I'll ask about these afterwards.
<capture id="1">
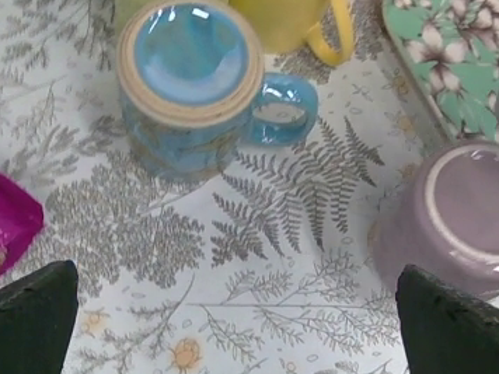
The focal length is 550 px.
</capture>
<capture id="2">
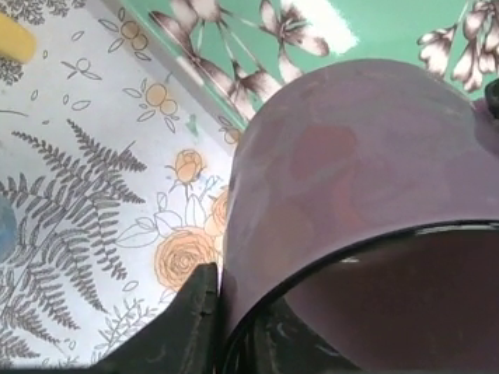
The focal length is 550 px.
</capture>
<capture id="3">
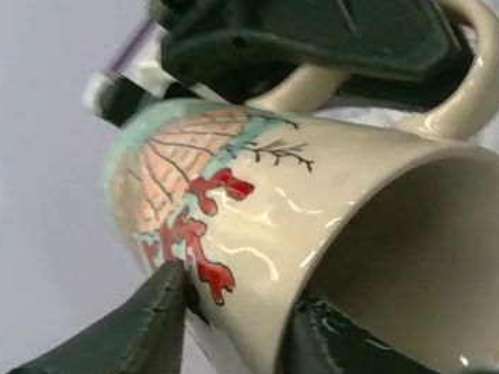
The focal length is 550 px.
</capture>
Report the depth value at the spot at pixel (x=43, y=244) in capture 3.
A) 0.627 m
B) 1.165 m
A)
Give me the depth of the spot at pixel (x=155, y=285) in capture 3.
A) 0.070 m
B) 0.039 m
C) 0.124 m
C)
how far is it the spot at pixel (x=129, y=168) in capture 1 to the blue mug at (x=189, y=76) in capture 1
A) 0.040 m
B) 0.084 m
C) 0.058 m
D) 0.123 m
D)
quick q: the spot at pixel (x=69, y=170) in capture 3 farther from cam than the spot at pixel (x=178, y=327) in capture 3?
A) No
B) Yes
B)
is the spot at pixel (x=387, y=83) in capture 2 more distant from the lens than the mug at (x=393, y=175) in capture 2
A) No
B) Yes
B)
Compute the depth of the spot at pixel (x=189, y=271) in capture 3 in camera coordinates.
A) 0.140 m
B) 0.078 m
A)
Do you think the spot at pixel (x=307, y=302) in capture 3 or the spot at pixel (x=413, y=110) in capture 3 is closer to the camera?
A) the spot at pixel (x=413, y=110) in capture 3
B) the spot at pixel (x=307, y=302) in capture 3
B)
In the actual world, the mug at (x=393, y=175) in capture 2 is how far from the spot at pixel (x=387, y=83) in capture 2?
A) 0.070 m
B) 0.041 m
B)
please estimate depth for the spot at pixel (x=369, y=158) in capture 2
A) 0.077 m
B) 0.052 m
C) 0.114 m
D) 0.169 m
C)
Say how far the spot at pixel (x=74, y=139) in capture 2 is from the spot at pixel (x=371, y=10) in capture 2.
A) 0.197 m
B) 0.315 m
A)
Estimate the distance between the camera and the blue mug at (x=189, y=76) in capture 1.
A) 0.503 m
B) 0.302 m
B)
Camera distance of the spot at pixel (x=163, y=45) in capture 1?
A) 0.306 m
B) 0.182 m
A)
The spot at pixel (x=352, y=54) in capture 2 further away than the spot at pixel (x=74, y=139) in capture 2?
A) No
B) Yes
B)
